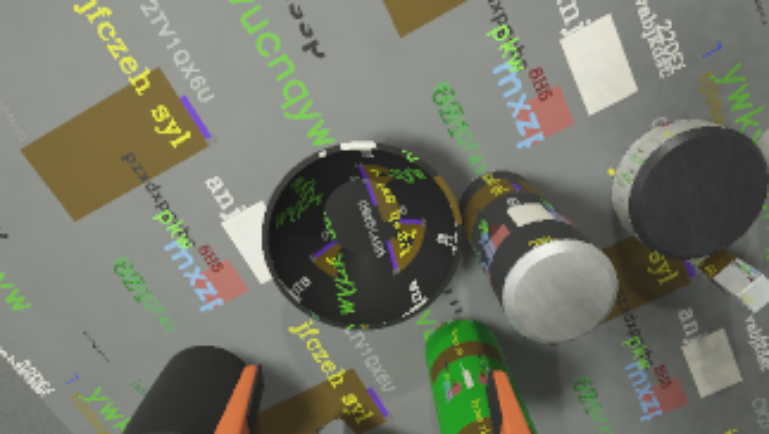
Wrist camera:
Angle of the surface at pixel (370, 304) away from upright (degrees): 30 deg
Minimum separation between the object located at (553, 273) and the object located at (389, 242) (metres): 0.005m
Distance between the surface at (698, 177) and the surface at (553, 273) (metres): 0.154m
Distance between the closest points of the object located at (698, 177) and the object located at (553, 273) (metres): 0.048m
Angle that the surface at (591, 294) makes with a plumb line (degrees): 90 deg
